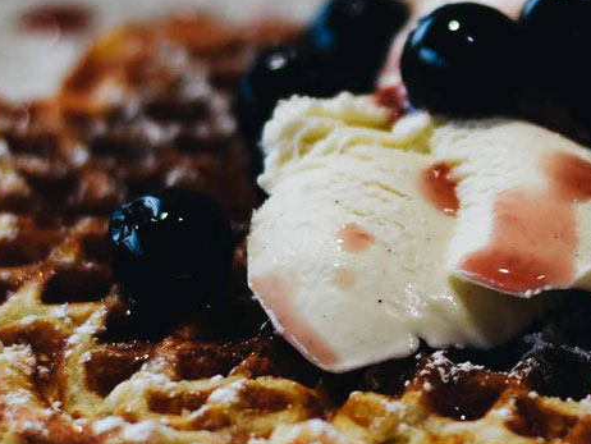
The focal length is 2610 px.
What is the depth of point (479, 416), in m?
0.334
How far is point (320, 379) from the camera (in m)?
0.340
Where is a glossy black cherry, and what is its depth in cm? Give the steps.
Position in the image: (172, 251)
Edge pixels: (149, 196), (196, 310)
Apparent span = √((196 - 149)² + (310 - 196)²) = 123 px
Physical span ≈ 1.6 cm
Depth = focal length × physical span / apparent span = 2610 × 1.6 / 123 = 34.0 cm
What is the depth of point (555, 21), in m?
0.360
